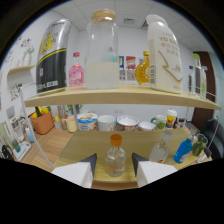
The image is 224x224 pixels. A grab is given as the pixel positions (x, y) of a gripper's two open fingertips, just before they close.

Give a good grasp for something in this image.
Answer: [[103, 154], [128, 151]]

